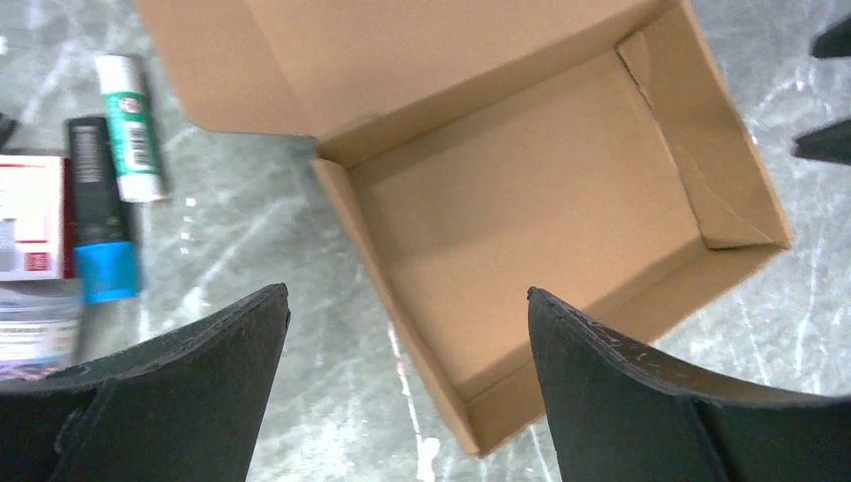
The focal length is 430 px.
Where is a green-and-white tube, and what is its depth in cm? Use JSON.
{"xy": [133, 153], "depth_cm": 24.1}
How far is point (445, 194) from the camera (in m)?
0.298
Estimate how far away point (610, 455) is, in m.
0.083
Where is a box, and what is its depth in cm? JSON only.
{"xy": [36, 245], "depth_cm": 23.2}
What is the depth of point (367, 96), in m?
0.233
